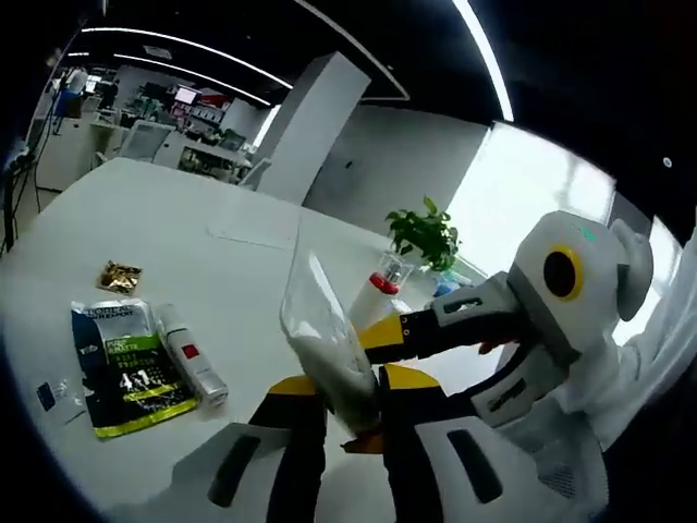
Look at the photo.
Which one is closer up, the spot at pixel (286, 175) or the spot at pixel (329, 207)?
spot at pixel (286, 175)
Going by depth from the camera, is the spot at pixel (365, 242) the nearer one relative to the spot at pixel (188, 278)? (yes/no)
no
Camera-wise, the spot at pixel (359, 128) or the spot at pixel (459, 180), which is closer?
spot at pixel (459, 180)
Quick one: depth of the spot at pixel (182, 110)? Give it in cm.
308
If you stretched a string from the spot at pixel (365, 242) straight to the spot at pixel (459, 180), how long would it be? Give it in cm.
195
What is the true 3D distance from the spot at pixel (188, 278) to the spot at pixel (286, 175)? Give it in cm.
284
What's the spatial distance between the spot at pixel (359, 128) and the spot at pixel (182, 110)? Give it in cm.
388
